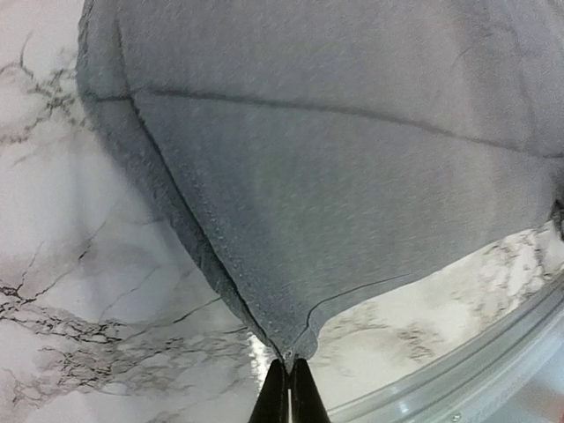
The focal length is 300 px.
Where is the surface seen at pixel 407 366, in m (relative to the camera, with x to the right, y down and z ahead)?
(0.078, 0.096, 0.166)

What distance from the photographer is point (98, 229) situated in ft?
0.362

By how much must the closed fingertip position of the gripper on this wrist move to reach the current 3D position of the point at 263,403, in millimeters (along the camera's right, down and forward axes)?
(-7, -6, -28)

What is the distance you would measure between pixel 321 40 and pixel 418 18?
83 mm

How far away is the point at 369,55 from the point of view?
143mm

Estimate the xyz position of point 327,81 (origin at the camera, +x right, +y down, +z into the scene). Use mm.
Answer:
(20, -67, 136)

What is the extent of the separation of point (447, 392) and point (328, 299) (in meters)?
0.149

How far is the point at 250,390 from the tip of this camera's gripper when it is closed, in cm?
5.8

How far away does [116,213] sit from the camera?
11.3cm

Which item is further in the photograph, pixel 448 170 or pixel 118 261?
pixel 448 170

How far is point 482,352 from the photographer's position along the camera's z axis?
0.634 ft

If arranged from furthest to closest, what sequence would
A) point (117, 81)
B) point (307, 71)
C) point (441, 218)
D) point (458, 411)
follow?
point (458, 411), point (441, 218), point (307, 71), point (117, 81)

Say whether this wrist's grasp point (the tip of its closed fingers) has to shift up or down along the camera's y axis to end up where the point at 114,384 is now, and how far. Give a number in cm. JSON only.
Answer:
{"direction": "down", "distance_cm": 2.9}

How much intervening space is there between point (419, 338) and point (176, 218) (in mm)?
159

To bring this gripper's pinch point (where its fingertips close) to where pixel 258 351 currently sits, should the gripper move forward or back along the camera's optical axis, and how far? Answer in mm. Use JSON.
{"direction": "forward", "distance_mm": 42}

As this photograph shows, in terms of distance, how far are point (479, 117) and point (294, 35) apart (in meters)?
0.141

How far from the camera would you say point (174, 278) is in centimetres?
12.2

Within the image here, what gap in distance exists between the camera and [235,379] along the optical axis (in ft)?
0.433

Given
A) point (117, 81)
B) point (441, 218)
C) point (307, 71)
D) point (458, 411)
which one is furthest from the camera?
point (458, 411)

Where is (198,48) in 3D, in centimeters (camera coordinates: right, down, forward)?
(-4.1, -7.7, 11.7)

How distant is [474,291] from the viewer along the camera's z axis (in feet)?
0.593

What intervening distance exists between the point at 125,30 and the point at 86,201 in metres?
0.081

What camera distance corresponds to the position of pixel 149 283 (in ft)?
0.388

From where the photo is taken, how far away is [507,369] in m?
0.214

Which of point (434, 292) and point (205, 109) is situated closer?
point (205, 109)

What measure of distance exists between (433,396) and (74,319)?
0.236m

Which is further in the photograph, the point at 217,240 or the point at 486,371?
the point at 486,371
